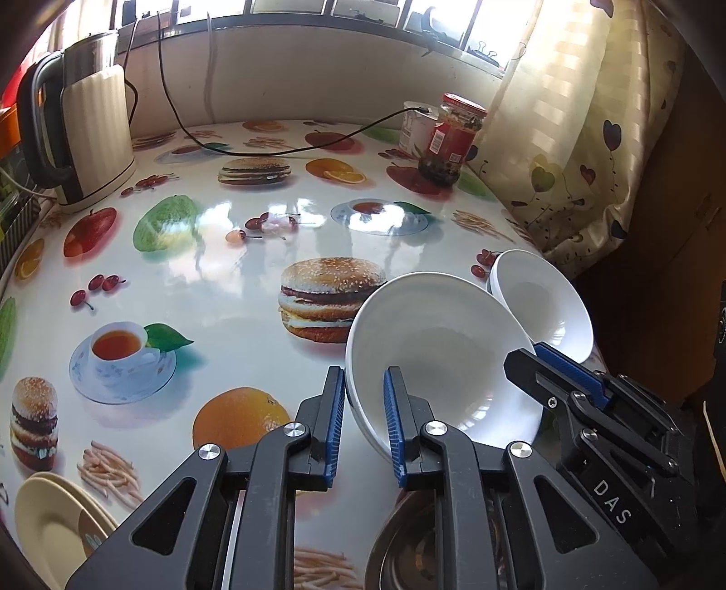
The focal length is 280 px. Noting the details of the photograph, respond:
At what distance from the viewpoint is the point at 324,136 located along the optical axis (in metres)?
0.409

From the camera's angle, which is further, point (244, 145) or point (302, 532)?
point (244, 145)

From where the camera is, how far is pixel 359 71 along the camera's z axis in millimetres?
386

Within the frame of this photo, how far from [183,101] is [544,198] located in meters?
0.715

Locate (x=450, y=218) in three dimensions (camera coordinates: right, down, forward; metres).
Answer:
(0.114, -0.109, 0.329)

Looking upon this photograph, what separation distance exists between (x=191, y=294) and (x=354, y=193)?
0.216 m

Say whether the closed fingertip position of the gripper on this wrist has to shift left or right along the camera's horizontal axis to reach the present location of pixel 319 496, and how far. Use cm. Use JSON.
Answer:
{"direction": "left", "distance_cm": 2.4}

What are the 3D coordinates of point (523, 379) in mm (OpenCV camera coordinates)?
(83, 38, 121)

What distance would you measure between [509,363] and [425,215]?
0.765 feet

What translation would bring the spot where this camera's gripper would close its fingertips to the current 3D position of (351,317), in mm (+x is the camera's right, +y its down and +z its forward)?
(-7, -24, 81)

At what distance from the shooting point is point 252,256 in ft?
0.738

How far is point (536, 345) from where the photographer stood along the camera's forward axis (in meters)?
0.141

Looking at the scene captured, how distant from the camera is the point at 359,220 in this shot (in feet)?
0.927

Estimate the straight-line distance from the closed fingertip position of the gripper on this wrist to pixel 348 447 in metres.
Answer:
0.060

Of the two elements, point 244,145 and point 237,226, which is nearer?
point 237,226

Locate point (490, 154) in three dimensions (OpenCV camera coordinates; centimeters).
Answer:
(26.0, -30.3, 45.9)

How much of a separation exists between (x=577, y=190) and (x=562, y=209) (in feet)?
0.229

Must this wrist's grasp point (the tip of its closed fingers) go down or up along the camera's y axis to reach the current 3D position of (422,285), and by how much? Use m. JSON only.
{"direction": "up", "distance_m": 0.045}

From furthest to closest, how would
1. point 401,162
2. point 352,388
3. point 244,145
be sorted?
point 401,162 → point 244,145 → point 352,388

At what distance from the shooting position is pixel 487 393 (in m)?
0.148

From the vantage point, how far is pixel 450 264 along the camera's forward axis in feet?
0.896

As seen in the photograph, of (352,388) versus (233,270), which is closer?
(352,388)

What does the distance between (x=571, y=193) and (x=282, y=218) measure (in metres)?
0.569

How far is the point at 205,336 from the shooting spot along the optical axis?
17.5cm

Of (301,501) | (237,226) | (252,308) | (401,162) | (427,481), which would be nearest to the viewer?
(427,481)

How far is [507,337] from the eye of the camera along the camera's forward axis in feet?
0.487

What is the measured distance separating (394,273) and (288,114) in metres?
0.418
